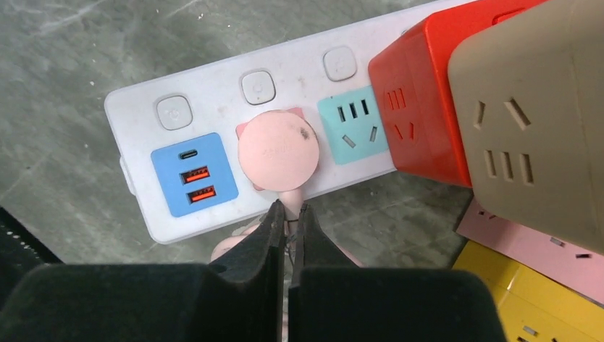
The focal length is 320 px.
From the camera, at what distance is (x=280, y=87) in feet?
0.50

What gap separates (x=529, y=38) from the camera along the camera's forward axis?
2.57 inches

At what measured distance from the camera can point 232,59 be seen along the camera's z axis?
0.491 feet

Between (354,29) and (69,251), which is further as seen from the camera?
(69,251)

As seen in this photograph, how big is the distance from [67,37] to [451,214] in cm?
29.5

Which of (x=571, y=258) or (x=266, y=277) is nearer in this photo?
(x=266, y=277)

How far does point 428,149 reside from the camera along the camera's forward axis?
0.390 ft

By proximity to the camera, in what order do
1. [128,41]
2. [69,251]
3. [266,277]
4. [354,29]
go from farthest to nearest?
[69,251] → [128,41] → [354,29] → [266,277]

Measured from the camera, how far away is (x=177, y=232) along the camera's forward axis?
5.98 inches

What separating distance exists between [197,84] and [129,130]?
0.04 m

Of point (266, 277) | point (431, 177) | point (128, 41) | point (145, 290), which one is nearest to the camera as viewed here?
point (145, 290)

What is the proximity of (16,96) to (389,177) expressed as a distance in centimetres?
27.1

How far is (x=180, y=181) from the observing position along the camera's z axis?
150mm

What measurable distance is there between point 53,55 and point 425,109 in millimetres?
249

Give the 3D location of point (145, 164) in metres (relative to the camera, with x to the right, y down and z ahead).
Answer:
(-0.073, -0.003, 0.148)

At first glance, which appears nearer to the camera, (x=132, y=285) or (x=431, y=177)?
(x=132, y=285)

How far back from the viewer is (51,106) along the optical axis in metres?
0.22

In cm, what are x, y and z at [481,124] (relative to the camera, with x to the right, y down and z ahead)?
(5.2, -1.3, 8.9)

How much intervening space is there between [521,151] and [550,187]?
11mm

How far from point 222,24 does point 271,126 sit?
4.56 inches

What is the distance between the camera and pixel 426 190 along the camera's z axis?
22.0 cm

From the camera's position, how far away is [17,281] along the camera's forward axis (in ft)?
0.79

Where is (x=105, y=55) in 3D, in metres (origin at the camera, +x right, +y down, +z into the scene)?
(-0.136, -0.080, 0.217)
